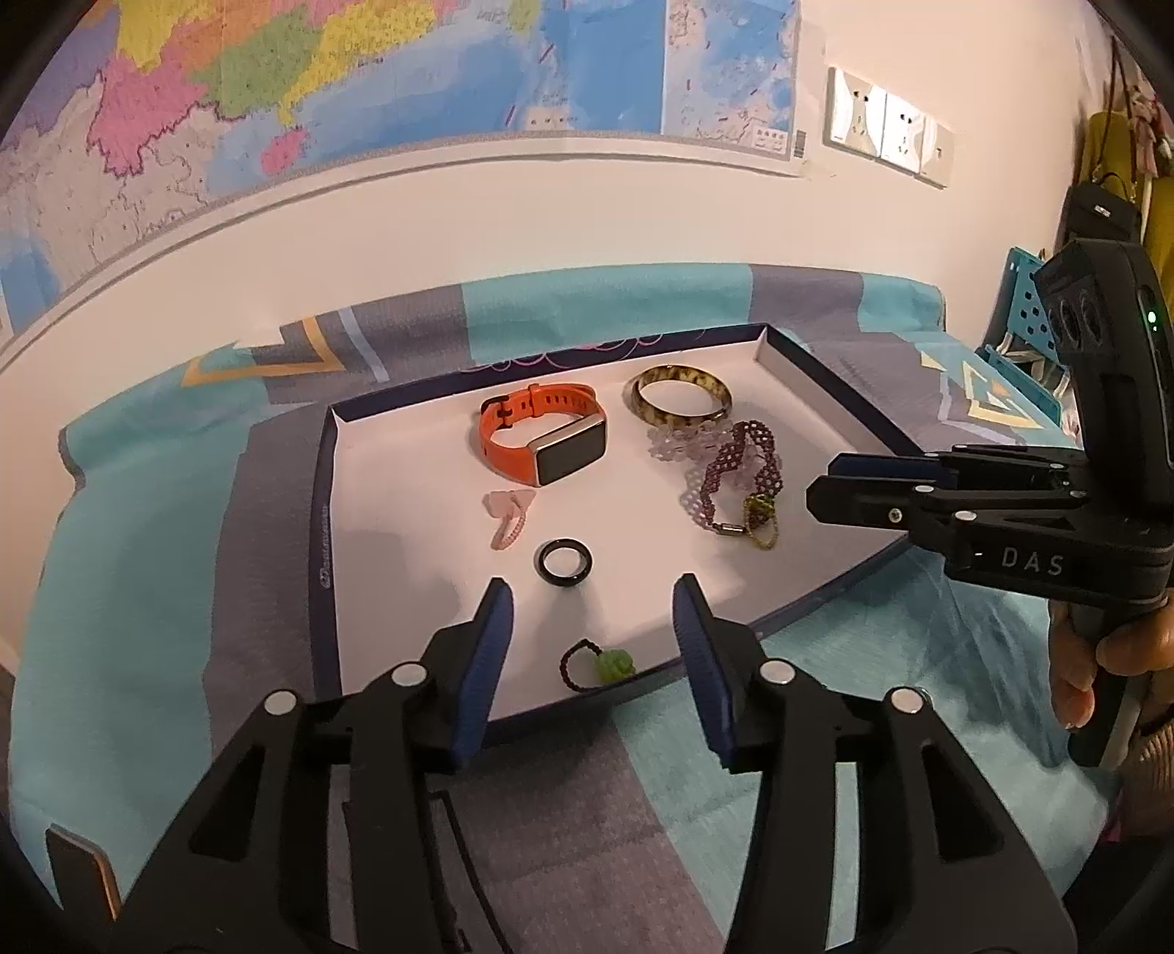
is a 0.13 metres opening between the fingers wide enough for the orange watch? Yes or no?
Yes.
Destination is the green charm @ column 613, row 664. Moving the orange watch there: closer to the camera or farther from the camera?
Closer.
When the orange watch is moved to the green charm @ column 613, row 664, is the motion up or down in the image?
Down.
